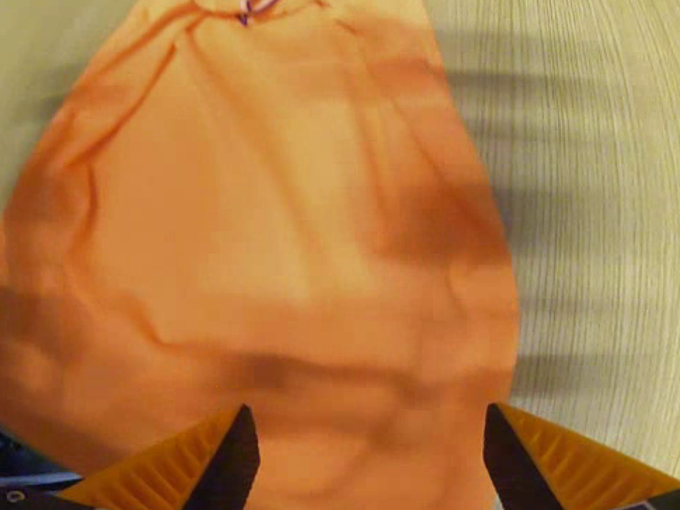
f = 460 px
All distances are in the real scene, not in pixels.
Distance between the spot at (518, 308) and the spot at (17, 157) please
Reply in plain English.
Answer: Approximately 35.0 cm.
From the camera, how far is the spot at (51, 428)? Reply in plain English.
Answer: The camera is 20.4 cm from the spot at (51, 428).
Can you see whether the spot at (282, 224) or the spot at (17, 157) is farther from the camera? Reply in plain English.
Answer: Farther: the spot at (17, 157)
What's the distance from my viewpoint to the spot at (362, 91)? Reply in plain English.
Answer: Close to 21.6 cm.
Now find how far the spot at (282, 224) is from the spot at (362, 91). Reply in plain English.
Answer: Looks like 8.8 cm.
Pick the farther one: the spot at (206, 446) or the spot at (304, 126). Reply in plain English.
Answer: The farther one is the spot at (304, 126).
How far is the spot at (51, 428) away from the spot at (304, 126)? Reply in plain English.
Answer: 24.1 cm
How far from the camera would you say the spot at (518, 308) is? Reply in plain English.
Answer: Depth: 18.2 cm.
